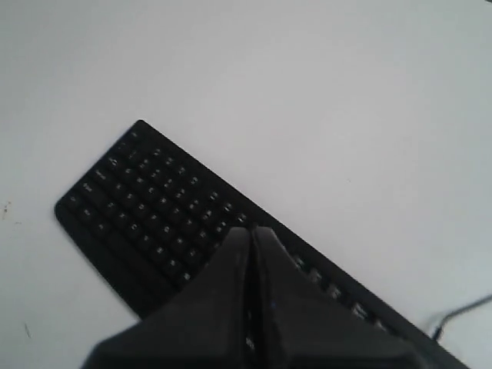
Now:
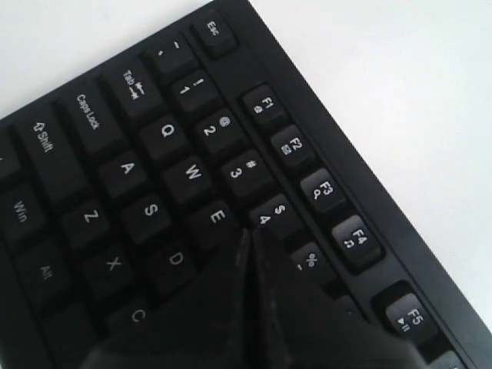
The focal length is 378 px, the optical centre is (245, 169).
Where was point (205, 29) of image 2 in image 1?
[132, 136]
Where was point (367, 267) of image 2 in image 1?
[199, 188]
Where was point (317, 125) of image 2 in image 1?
[176, 153]
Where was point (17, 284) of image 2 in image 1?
[91, 234]
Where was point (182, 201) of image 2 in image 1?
[138, 189]
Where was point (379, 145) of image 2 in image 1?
[203, 154]
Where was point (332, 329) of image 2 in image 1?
on the gripper
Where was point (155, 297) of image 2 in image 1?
[136, 219]
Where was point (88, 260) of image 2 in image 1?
[112, 217]
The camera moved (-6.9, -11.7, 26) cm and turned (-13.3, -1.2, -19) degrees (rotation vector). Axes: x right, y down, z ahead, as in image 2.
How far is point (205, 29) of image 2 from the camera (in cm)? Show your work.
Same point in image 1: (132, 136)
Lens distortion: small
Corrected for the turn = (132, 136) rotated by (13.3, 1.2, 19) degrees = (167, 10)
Disparity in x = 167 - 205 = -38 px
Pixels from centre = 167 - 245 = -78 px
Depth = (focal length × move right - pixels from centre × move ahead) / disparity = (378 × (-6.9) - (-78) × 26) / (-38) = (-2608.2 - (-2028)) / (-38) = -580.2 / (-38) = 15.3 cm
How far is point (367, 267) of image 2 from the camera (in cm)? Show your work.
Same point in image 1: (199, 188)
Lens distortion: small
Corrected for the turn = (199, 188) rotated by (13.3, 1.2, 19) degrees = (217, 86)
Disparity in y = 86 - 267 = -181 px
Pixels from centre = 86 - 169 = -83 px
Depth = (focal length × move down - pixels from centre × move ahead) / disparity = (378 × (-11.7) - (-83) × 26) / (-181) = (-4422.6 - (-2158)) / (-181) = -2264.6 / (-181) = 12.5 cm
